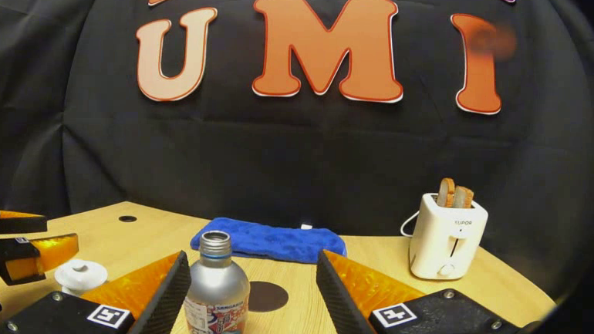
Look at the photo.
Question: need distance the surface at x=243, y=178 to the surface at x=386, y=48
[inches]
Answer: 20.2

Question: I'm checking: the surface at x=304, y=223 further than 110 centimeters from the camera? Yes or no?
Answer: no

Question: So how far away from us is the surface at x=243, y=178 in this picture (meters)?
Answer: 0.636

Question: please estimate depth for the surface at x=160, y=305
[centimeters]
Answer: 8.3

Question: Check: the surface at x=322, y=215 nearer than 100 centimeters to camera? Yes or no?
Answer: yes

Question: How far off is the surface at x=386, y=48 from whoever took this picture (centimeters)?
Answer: 49.1

